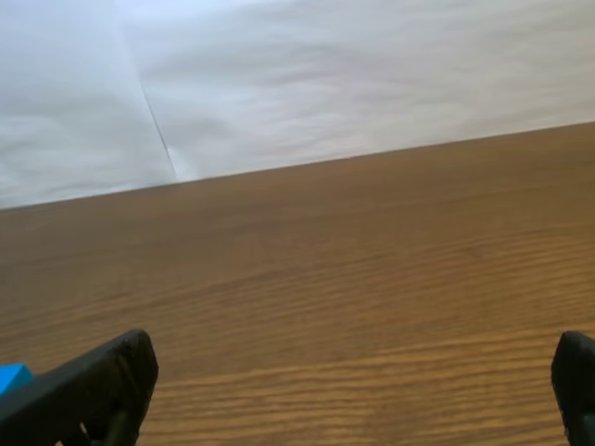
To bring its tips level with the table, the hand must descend 0.18 m.
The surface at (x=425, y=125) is 0.03 m above the table.
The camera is 0.26 m above the table.
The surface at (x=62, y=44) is 0.21 m above the table.
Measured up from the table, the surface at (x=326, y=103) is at 0.09 m.
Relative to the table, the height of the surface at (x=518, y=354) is 0.00 m.
